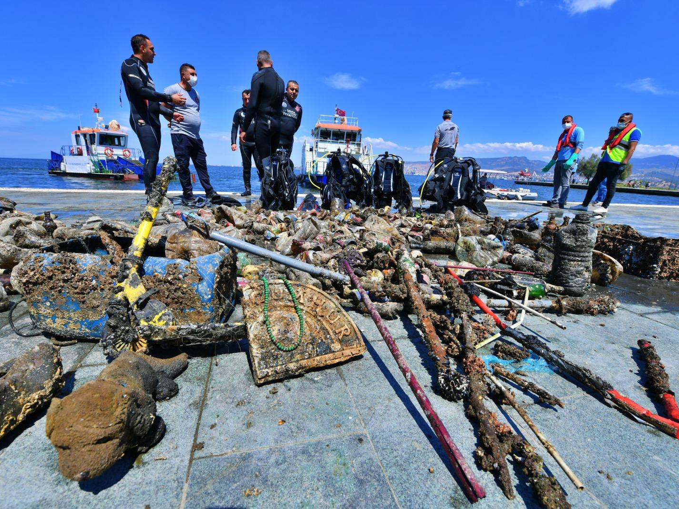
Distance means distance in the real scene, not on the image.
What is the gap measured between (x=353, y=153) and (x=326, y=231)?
23.6 metres

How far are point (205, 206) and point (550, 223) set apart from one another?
266 inches

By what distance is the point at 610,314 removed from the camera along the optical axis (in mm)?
3162

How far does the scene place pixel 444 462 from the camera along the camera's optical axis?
1484 mm

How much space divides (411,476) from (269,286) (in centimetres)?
141

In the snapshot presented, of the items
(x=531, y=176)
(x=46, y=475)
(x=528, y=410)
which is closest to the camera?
(x=46, y=475)

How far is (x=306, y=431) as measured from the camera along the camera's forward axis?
1.59 meters

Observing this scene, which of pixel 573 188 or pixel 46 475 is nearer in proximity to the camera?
pixel 46 475

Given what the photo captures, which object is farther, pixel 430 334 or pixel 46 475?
pixel 430 334

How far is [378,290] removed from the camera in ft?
9.88

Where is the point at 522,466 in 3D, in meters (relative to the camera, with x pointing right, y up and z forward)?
(0.85, -0.99, 1.47)

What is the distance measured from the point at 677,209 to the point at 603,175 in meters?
7.47

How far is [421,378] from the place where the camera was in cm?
208

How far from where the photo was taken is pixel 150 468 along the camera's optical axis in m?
1.34

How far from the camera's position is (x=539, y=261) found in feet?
15.0

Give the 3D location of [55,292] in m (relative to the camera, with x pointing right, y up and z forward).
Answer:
(-1.94, -0.26, 2.02)

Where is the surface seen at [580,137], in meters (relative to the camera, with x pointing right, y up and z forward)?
(6.83, 3.34, 9.04)

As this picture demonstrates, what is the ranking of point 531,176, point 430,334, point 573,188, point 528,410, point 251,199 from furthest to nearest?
1. point 531,176
2. point 573,188
3. point 251,199
4. point 430,334
5. point 528,410

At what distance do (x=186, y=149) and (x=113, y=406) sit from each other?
6012 millimetres

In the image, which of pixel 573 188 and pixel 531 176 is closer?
pixel 573 188

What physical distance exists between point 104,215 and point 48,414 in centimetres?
632

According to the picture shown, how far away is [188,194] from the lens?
687cm

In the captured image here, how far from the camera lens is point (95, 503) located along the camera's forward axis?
1.19m
